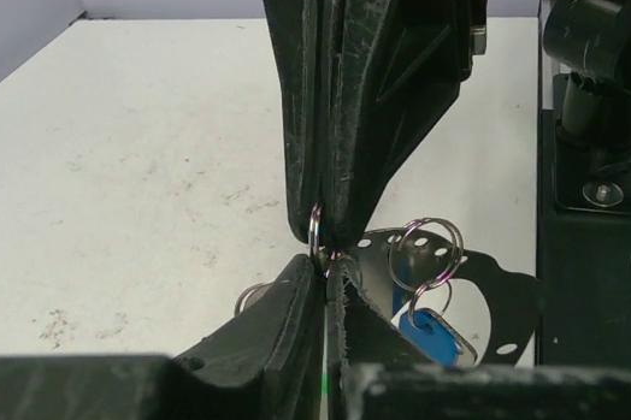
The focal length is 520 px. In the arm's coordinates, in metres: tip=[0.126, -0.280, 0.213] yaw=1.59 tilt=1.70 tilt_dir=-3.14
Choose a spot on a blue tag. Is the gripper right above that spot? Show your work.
Blue tag: pixel (431, 336)
Going straight down, the gripper lands: below the picture
Gap right in the picture ≈ 0.035 m
Gap up in the picture ≈ 0.030 m
Picture right, in the arm's axes = (cos(yaw), sin(yaw)) = (cos(1.59), sin(1.59)) = (-0.019, 1.000)
Picture up, in the arm's axes = (-sin(yaw), cos(yaw)) = (-1.000, -0.019)
Move = gap right × picture right + gap up × picture up = 0.035 × (-0.019, 1.000) + 0.030 × (-1.000, -0.019) = (-0.031, 0.034) m
New position = tip + move = (0.126, -0.280) + (-0.031, 0.034) = (0.095, -0.246) m
Distance to move = √((-0.031)² + 0.034²) = 0.046 m
Lined up (within 0.02 m)? 0.046 ≥ 0.02, so no
